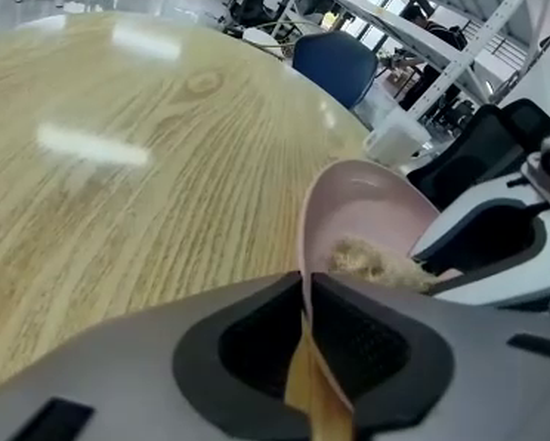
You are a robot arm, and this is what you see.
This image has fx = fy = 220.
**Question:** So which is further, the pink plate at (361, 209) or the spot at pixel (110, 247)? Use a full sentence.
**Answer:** Comparing how far the pink plate at (361, 209) and the spot at pixel (110, 247) are from the camera, the farther is the pink plate at (361, 209).

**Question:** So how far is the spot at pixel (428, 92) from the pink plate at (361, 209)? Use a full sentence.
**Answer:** In the real scene, the spot at pixel (428, 92) and the pink plate at (361, 209) are separated by 0.827 metres, point to point.

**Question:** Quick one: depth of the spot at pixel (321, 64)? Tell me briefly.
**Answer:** The spot at pixel (321, 64) sits 0.869 metres from the camera.

